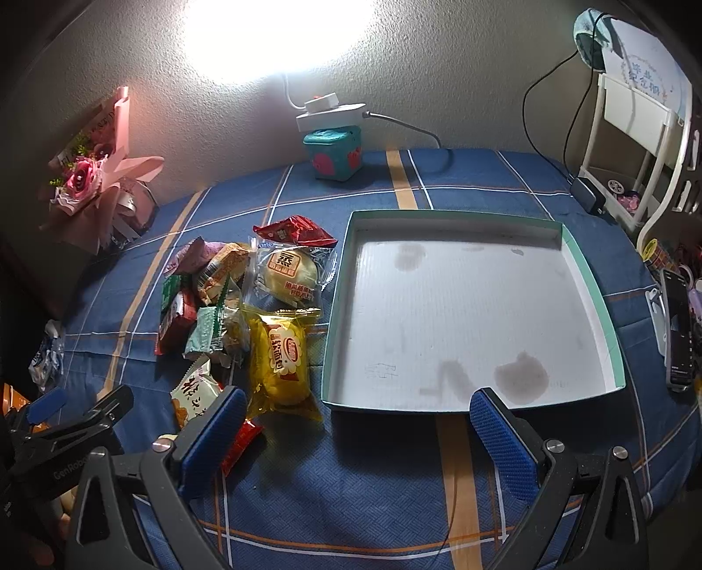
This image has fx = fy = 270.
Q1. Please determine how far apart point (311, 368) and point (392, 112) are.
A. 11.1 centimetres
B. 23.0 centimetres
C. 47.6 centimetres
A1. C

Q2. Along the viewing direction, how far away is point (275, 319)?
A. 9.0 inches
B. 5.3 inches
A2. A

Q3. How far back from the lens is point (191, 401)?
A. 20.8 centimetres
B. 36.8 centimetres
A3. A

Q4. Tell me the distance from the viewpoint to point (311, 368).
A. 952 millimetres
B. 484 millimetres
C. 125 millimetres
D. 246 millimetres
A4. D

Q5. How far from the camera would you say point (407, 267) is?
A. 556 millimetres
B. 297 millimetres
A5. B

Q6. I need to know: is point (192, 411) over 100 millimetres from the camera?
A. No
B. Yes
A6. B

